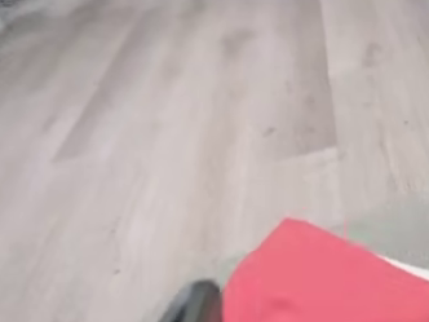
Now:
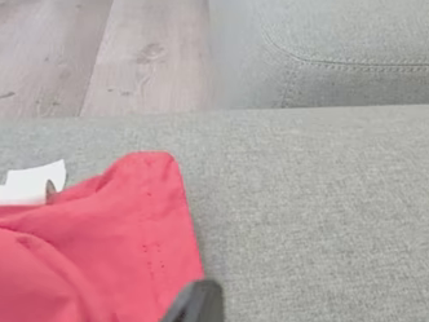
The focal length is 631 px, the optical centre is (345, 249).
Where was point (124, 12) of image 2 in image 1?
[335, 18]
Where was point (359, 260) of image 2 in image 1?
out of view
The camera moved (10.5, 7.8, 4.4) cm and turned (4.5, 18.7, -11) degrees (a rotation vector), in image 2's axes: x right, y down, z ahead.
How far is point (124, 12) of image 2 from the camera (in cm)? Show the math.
In image 1: (335, 18)
Lens distortion: small
With the camera's turn undone = (335, 18) rotated by (-4.5, -18.7, 11) degrees = (167, 45)
Parallax in x = 167 - 124 = 43 px
Pixels from centre = 167 - 345 = -178 px
Depth = (focal length * move right - pixels from centre * move ahead) / parallax = (631 * 10.5 - (-178) * 4.4) / 43 = (6625.5 - (-783.2)) / 43 = 7408.7 / 43 = 172.3 cm
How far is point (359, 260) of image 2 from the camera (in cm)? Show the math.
In image 1: out of view, so can't triangulate
Depth ~ 23.3 cm
